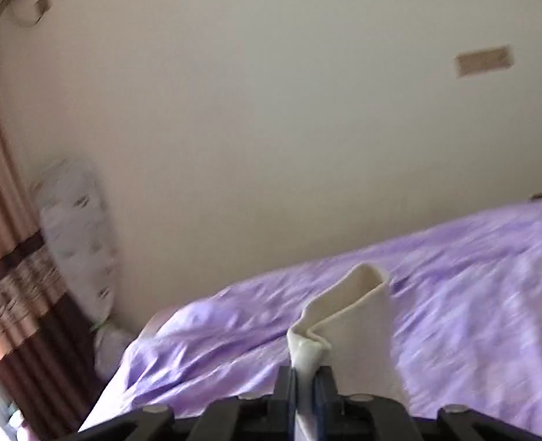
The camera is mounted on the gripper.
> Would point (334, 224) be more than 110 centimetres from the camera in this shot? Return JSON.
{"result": true}
